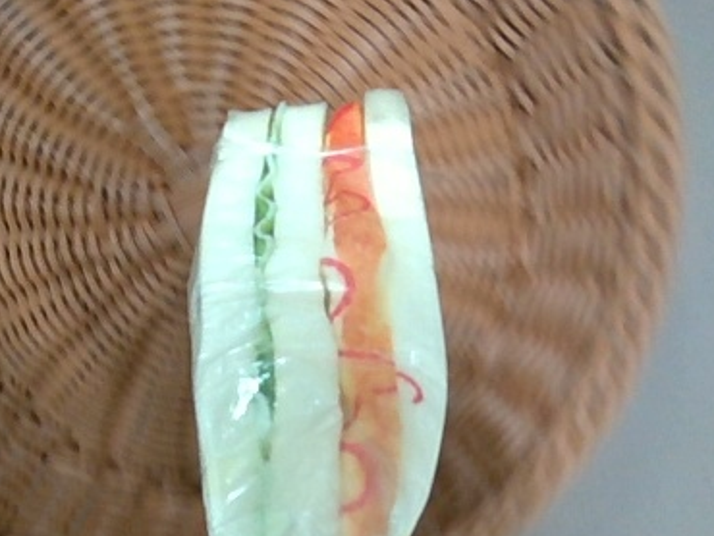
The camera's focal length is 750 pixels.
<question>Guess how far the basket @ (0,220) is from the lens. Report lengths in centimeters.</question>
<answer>27.1 cm</answer>
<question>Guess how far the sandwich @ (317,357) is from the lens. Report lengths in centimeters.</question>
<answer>13.6 cm</answer>
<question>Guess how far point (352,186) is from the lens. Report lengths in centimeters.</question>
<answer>15.5 cm</answer>
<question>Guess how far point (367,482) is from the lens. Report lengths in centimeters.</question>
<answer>12.5 cm</answer>
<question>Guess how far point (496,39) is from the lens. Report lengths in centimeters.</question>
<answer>26.1 cm</answer>
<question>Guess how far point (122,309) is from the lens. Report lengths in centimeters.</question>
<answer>27.5 cm</answer>
